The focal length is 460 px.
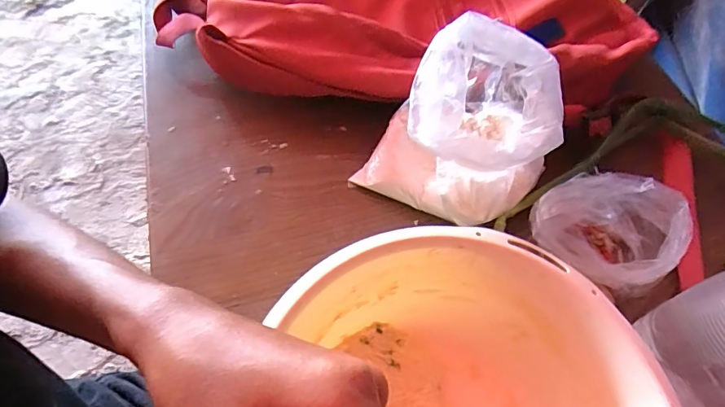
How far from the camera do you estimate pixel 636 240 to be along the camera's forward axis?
40.2cm

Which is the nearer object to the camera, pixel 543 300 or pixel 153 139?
pixel 543 300

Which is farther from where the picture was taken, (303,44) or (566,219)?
(303,44)

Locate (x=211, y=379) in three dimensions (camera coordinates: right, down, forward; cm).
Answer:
(-5.2, 6.0, 15.8)

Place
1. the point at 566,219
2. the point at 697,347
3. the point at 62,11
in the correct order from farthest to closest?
the point at 62,11 > the point at 566,219 > the point at 697,347

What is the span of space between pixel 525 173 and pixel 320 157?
0.640 ft

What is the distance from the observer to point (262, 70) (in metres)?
0.452

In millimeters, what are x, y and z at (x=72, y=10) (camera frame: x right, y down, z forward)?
(-1077, -716, 1720)

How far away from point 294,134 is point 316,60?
0.078 meters

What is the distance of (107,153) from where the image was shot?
137.8 cm

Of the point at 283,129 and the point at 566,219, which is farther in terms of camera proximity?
the point at 283,129

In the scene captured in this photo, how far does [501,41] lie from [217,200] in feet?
0.931

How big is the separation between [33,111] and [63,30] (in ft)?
1.486

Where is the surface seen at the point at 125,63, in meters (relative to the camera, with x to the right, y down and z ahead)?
(-0.808, -0.478, 1.575)

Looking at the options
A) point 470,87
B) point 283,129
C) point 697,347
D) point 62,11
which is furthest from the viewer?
point 62,11

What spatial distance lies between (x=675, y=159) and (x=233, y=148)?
0.468 m

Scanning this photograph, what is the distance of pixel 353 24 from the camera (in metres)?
0.459

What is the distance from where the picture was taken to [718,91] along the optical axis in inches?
29.86

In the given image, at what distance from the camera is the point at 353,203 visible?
17.12 inches

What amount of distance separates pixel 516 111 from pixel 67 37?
1802 mm

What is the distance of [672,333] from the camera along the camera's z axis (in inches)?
12.77

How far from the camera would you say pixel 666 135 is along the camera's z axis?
19.76 inches

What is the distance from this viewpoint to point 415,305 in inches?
13.73
